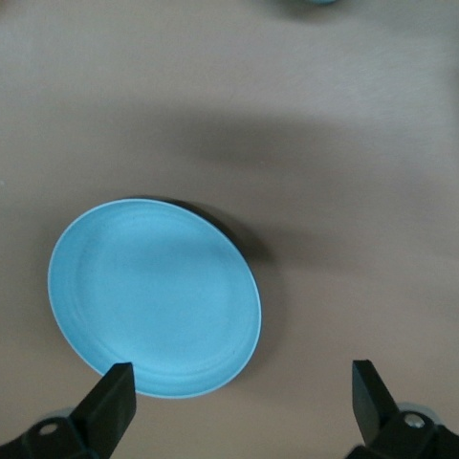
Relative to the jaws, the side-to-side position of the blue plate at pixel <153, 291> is 0.097 m to the left.
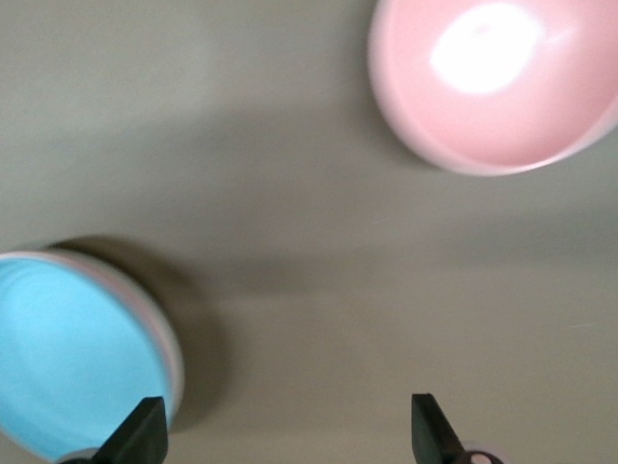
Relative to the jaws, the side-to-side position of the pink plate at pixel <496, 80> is 0.125 m to the right.
